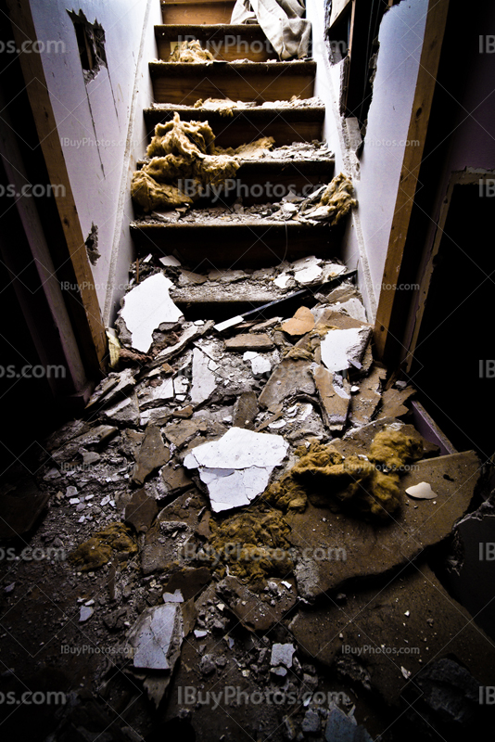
Along its longest axis, the yellow fiberglass insulation located at <349, 477> measures 0.44 m.
The z-distance from the camera to the cracked plaster chunk located at <237, 466> is 1.32 m.
The physical length of the stair step located at <236, 241> comes to roughly 0.92 m.
